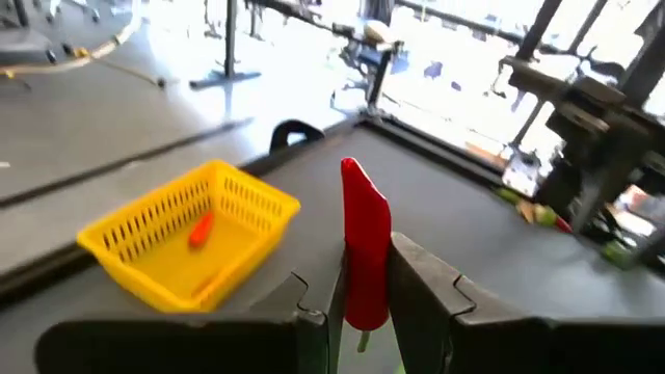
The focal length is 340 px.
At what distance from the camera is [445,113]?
3.10 meters

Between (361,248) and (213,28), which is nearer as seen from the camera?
(361,248)

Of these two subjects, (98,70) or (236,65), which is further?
(236,65)

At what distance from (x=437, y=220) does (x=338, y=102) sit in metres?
2.72

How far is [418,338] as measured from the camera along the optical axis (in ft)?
0.24

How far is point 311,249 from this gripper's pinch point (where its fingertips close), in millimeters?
272

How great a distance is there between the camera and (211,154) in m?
2.01

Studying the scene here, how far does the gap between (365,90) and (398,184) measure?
8.724 feet

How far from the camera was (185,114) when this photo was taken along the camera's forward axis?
2.33m

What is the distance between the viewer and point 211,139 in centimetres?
214.1

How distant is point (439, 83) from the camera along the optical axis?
3022mm

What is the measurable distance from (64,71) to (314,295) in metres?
3.24

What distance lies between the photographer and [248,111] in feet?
8.43

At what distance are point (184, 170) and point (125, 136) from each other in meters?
0.49

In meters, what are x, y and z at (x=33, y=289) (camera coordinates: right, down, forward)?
(-0.241, 0.079, 0.266)

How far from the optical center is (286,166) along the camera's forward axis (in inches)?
19.49

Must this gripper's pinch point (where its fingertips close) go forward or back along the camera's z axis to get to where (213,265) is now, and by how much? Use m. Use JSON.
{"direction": "forward", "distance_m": 0.218}

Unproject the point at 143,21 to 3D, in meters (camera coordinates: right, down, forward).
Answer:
(-2.067, -1.825, 3.585)

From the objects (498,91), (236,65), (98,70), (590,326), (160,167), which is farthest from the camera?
(236,65)

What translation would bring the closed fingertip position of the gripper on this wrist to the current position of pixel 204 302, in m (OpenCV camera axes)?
(-0.109, 0.065, 0.142)

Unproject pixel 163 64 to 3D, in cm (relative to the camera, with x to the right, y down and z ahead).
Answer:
(-151.4, -110.6, 293.5)

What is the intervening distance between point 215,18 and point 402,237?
3931 mm

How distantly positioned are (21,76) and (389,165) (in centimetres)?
288.3

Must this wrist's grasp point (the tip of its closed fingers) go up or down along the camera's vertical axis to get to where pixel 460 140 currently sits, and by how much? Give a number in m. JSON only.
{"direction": "up", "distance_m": 0.122}

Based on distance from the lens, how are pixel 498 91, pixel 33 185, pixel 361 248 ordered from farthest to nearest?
pixel 33 185, pixel 498 91, pixel 361 248

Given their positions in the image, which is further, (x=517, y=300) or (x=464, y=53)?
(x=464, y=53)

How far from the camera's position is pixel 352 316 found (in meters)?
0.10
